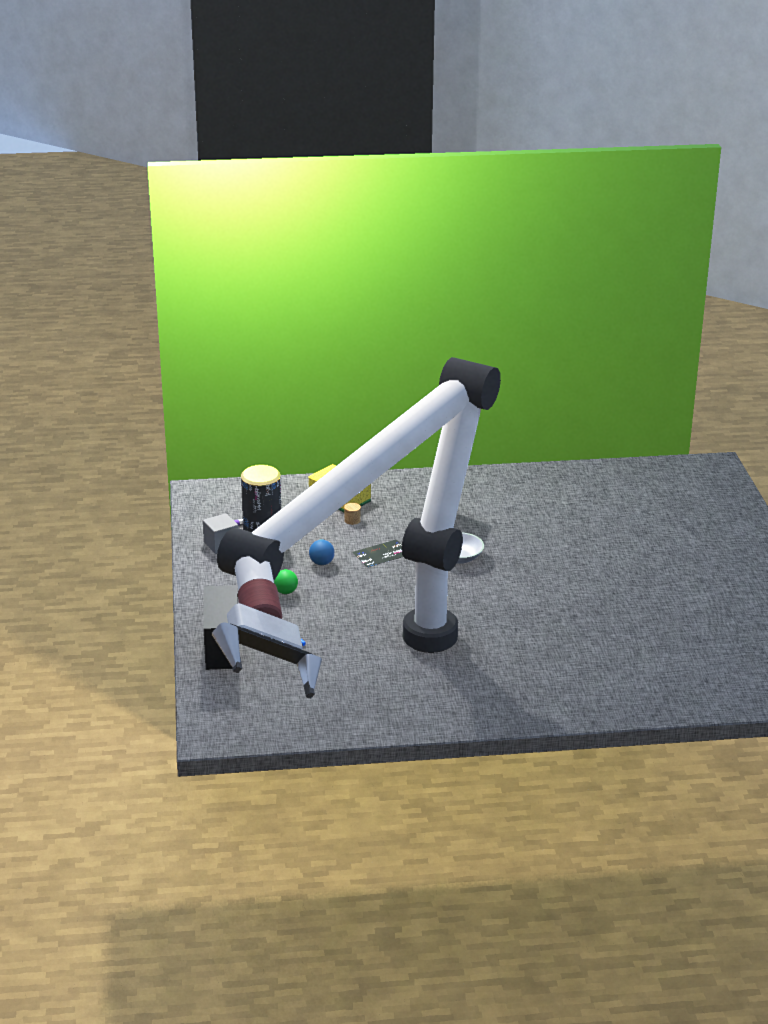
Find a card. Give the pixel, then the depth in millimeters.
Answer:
[380,553], 2967 millimeters

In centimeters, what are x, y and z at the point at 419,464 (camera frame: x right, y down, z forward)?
(7.2, -9.6, 357.6)

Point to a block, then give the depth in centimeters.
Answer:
[214, 616], 266.6 centimeters

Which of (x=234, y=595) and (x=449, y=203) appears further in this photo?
(x=449, y=203)

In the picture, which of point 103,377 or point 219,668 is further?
point 103,377

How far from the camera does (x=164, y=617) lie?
14.101ft

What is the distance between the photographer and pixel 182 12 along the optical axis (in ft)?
21.846

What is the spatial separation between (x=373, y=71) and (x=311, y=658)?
10.224 feet

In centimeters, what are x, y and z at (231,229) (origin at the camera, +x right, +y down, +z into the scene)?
(-28.2, -52.3, 327.7)

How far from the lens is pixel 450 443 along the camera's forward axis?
8.608 ft

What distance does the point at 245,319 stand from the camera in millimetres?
3372

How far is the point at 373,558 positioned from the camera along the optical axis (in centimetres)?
295.3

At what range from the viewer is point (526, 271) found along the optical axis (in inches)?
133.41

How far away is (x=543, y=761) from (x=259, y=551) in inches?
60.76

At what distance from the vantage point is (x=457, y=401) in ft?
8.529

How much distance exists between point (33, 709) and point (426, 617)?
1.557m

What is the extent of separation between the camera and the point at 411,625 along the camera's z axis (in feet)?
8.927

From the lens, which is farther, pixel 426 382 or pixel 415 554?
pixel 426 382

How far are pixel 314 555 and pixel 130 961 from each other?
93.4 cm
